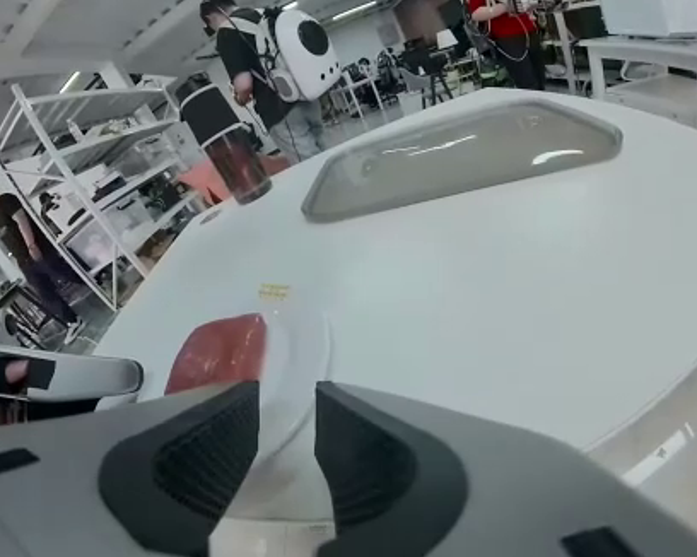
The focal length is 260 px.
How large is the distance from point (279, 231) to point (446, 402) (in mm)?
259

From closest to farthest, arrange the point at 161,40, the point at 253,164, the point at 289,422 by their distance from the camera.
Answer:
the point at 289,422, the point at 253,164, the point at 161,40

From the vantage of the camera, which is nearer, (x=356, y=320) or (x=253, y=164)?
(x=356, y=320)

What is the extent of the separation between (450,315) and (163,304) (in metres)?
0.318

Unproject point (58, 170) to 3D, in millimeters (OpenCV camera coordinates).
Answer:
(-1817, -683, 907)

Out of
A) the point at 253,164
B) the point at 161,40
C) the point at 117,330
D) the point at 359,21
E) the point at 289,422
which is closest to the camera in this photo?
the point at 289,422

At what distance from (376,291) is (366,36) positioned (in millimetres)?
6732

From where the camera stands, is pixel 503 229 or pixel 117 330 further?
pixel 117 330

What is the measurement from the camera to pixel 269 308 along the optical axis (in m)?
0.184

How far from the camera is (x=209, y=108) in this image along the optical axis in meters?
0.337

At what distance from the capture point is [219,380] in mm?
129

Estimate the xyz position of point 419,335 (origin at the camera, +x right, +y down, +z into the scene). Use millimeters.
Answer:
(40, 32, 146)

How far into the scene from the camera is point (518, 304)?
0.449ft

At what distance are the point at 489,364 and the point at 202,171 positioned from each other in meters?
1.747

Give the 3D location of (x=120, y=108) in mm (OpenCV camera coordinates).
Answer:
(-2301, -1797, 1674)

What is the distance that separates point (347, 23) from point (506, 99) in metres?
6.310

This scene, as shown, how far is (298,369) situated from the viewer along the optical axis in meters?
0.143

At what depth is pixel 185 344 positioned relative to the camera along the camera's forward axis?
0.157 meters

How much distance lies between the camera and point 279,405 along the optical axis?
0.422 feet

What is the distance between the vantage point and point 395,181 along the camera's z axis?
0.949ft

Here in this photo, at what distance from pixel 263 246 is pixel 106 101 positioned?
2.741 meters

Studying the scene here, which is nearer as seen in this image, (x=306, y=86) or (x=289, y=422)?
(x=289, y=422)

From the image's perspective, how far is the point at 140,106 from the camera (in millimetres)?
2015
